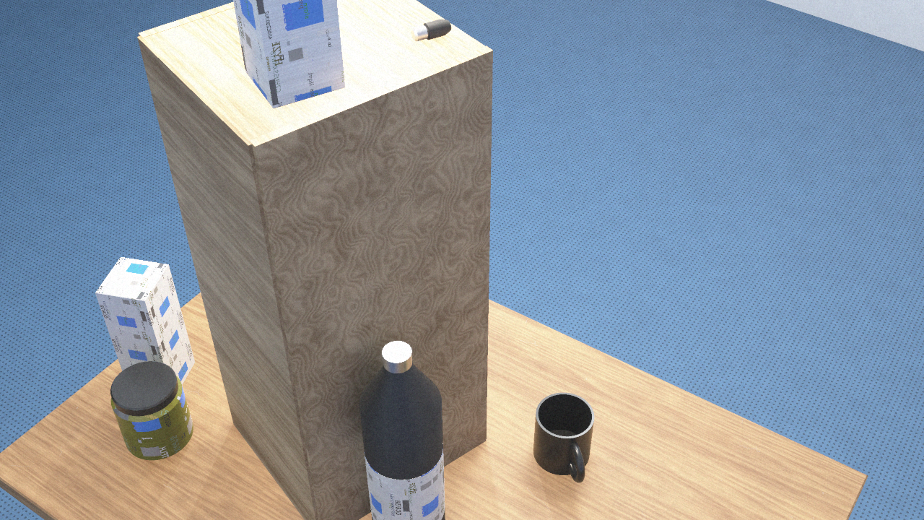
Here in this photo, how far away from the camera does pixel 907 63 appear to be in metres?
3.193

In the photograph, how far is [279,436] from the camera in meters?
1.162

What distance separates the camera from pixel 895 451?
6.817 ft

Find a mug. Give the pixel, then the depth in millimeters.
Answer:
(563,422), 1324 millimeters

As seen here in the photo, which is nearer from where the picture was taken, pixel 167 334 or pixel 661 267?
pixel 167 334

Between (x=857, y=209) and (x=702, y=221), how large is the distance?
419 mm

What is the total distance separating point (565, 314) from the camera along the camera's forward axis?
7.795 feet

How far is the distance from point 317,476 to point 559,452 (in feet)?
1.011

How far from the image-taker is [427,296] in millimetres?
1078

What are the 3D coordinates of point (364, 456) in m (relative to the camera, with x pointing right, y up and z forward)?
(-0.113, -0.228, 1.170)

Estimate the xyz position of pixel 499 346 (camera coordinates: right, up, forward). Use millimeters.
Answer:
(53, -124, 1451)

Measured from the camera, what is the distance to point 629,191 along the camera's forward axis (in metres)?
2.718

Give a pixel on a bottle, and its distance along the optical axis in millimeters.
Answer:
[403, 440], 1049 millimeters

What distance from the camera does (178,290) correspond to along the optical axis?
2443mm

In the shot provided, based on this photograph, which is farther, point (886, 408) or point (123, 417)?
point (886, 408)

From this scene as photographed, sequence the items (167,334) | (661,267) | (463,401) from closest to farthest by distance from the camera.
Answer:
(463,401), (167,334), (661,267)

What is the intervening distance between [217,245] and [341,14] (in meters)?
0.265

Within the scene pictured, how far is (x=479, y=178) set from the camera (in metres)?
1.025

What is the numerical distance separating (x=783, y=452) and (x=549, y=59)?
83.13 inches
